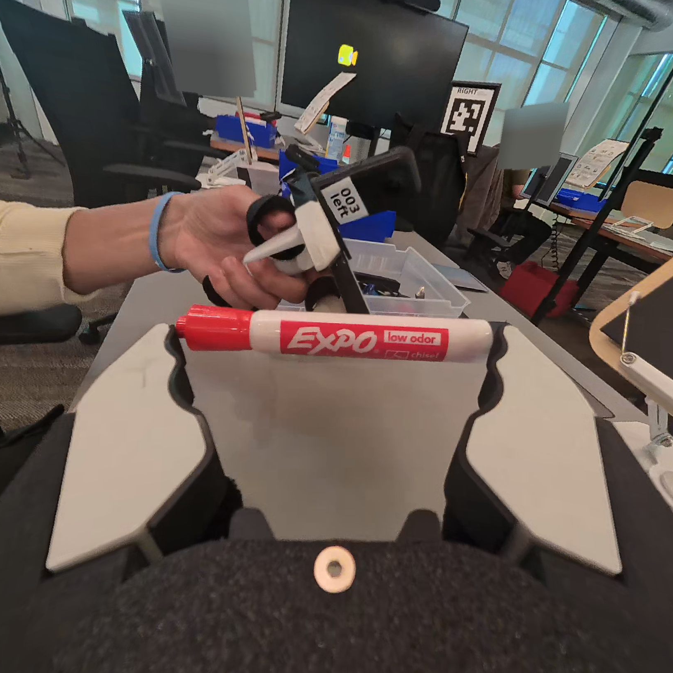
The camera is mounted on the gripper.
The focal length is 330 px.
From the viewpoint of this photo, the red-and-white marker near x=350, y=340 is 128 mm away.
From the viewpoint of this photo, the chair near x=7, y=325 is 350 mm away.
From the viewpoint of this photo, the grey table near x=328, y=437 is 355 mm away.
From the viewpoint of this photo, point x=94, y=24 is 3692 mm away.
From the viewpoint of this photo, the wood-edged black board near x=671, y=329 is 338 mm away.
